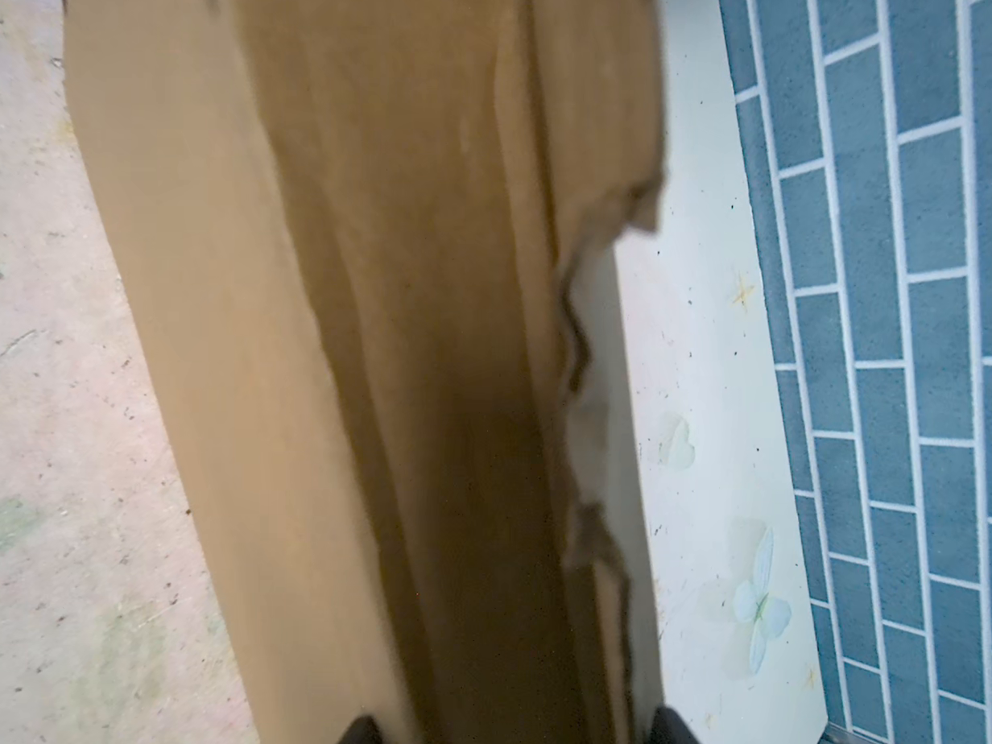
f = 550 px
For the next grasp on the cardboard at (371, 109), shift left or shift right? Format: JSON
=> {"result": "left"}
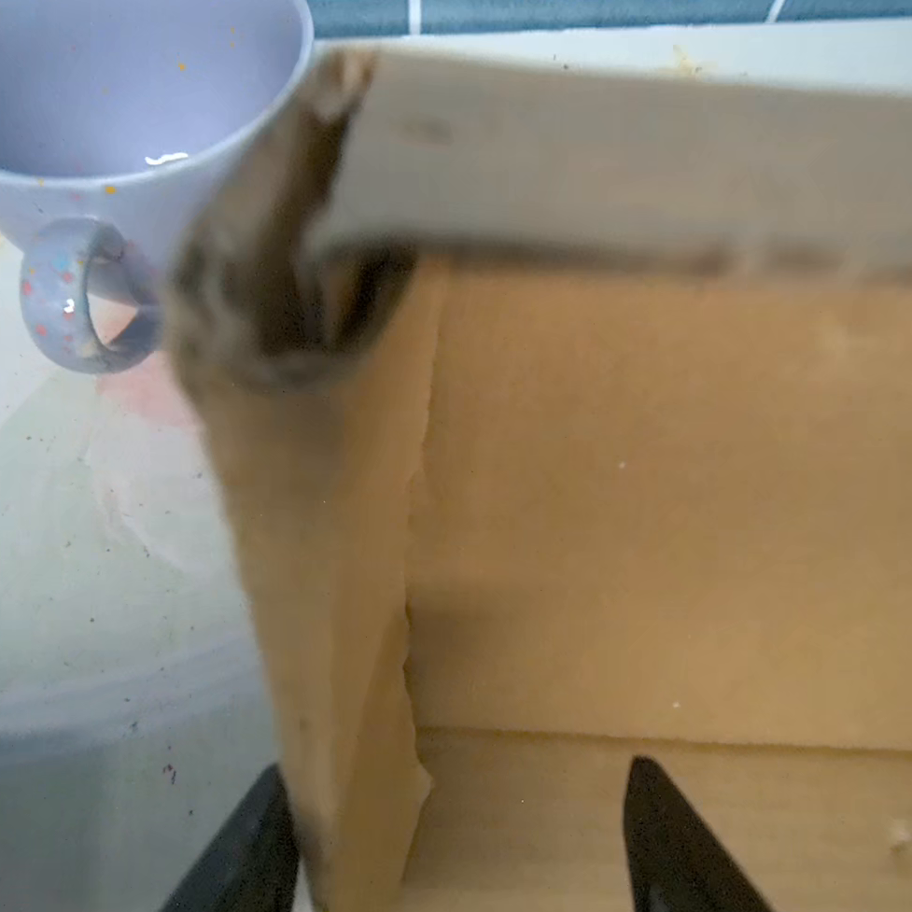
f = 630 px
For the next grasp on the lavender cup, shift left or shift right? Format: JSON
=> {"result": "left"}
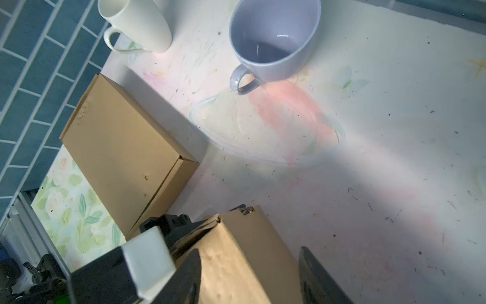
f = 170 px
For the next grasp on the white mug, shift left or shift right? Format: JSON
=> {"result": "left"}
